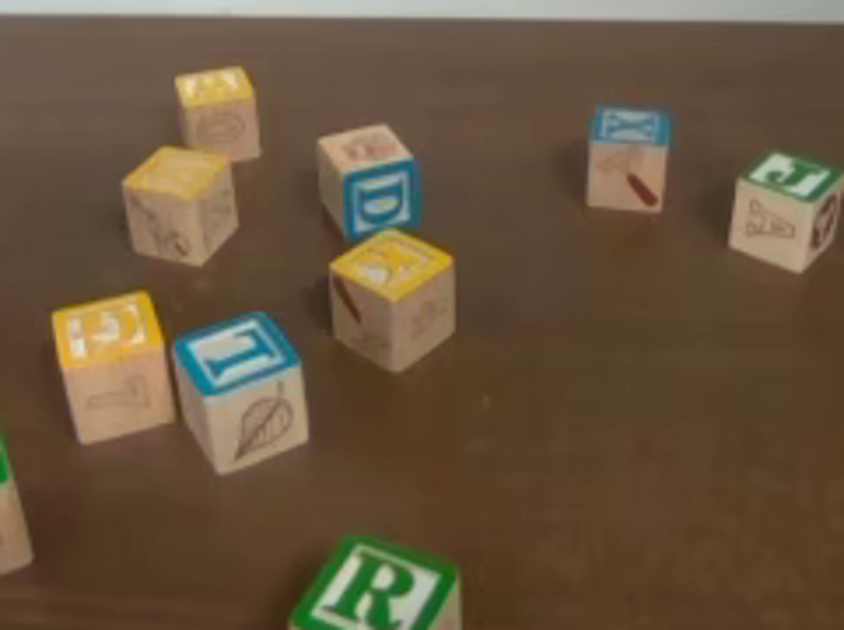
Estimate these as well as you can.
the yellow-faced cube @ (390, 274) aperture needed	39 millimeters
